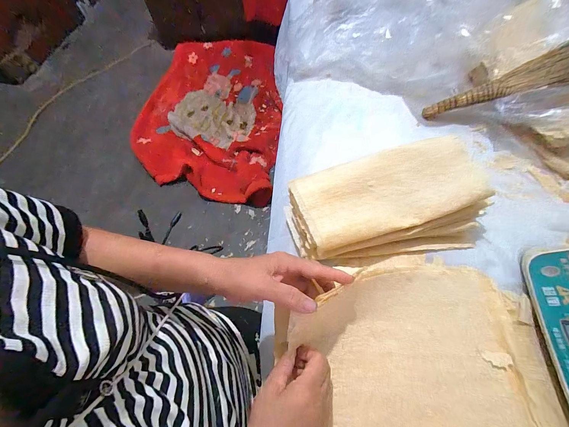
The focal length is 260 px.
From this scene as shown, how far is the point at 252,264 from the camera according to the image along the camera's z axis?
0.286 meters

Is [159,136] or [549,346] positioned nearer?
[549,346]

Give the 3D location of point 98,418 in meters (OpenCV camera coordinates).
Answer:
(-0.132, 0.146, 0.184)

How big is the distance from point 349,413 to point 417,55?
69.5 centimetres

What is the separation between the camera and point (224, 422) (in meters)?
0.287

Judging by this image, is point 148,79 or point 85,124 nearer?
point 85,124

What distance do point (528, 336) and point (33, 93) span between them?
2435mm

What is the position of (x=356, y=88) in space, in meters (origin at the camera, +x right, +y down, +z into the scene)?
(0.184, -0.320, 0.664)

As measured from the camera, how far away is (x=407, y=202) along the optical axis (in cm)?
42.0

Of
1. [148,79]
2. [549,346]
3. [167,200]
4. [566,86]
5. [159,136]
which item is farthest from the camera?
[148,79]

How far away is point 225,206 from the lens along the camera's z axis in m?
1.220

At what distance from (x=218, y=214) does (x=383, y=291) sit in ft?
3.203

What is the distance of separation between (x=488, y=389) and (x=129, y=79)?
221.9cm

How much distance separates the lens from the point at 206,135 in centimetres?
140.5

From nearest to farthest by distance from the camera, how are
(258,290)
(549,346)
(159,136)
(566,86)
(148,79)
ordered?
(258,290) → (549,346) → (566,86) → (159,136) → (148,79)

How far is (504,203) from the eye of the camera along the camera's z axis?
0.481 meters

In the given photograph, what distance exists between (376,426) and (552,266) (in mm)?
342

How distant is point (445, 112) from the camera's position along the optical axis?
58.2 centimetres

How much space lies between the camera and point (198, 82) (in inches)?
69.20

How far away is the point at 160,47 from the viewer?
1.902 meters

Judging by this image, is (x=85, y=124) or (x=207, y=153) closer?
(x=207, y=153)

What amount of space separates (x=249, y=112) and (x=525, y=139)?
4.115 ft

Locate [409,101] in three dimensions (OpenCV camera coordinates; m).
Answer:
(0.319, -0.285, 0.660)
